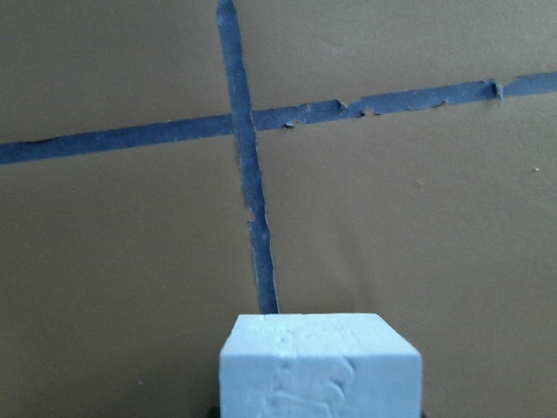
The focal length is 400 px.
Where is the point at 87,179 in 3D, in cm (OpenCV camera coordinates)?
(-9.1, -1.3, 19.0)

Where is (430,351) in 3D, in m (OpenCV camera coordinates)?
(0.073, 0.069, 0.193)

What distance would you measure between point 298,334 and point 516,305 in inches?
4.71

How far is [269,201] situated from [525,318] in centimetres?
13.7

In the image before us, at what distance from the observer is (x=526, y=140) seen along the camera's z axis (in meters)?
0.20

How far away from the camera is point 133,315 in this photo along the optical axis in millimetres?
188

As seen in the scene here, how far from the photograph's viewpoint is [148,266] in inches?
7.46

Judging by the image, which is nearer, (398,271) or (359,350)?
(359,350)

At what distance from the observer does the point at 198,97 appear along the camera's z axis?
19.3 cm

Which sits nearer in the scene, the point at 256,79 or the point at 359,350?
the point at 359,350

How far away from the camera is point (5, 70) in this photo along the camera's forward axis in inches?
7.48

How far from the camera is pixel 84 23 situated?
192 mm

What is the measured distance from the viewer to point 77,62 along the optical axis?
0.19 metres

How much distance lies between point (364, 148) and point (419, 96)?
0.124 feet

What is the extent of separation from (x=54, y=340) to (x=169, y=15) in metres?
0.16

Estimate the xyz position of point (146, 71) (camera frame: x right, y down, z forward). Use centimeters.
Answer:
(-6.4, -6.5, 19.3)

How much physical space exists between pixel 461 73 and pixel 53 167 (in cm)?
20.3

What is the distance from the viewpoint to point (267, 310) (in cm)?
19.1

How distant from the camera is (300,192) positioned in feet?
0.64

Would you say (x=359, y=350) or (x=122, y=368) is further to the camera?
(x=122, y=368)

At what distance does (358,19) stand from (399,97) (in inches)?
1.70
